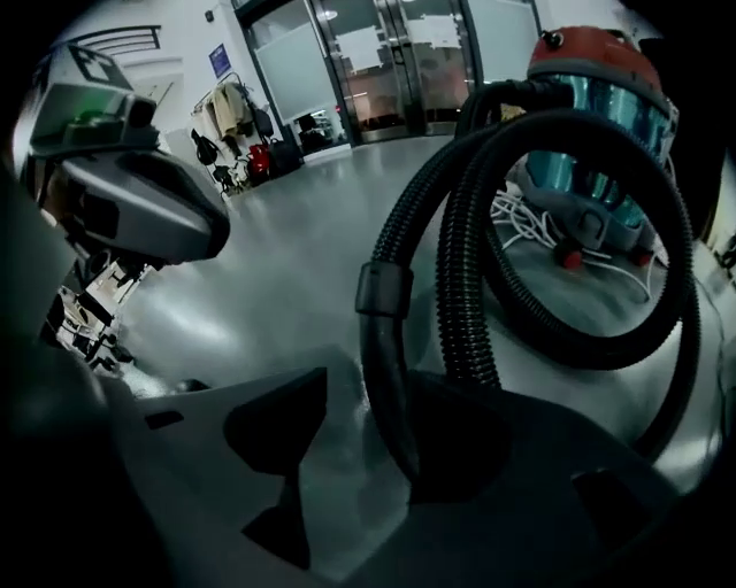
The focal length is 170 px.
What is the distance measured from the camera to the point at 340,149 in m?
2.05

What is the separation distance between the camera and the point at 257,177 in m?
1.89

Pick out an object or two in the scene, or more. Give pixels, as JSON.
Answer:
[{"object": "red vacuum cleaner", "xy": [598, 69]}]

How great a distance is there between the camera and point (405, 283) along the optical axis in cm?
15.5

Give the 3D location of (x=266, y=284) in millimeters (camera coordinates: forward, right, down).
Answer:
(368, -222, -6)

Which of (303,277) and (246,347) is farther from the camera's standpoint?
(303,277)

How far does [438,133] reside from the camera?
1.70 metres

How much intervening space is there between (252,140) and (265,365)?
2987mm

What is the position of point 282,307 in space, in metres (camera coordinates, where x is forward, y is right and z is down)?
(0.309, -0.152, 0.039)

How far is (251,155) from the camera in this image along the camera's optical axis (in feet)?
5.61

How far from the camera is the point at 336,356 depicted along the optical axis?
0.734 feet

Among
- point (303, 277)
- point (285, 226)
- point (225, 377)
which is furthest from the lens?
point (285, 226)

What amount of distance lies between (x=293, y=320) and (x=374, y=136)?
2640 mm

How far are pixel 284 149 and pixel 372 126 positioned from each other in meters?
1.16

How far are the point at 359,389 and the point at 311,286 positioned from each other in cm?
21.0

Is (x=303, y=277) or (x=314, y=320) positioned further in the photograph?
(x=303, y=277)

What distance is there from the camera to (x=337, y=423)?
16.7 centimetres

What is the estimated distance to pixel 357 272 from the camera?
1.070ft
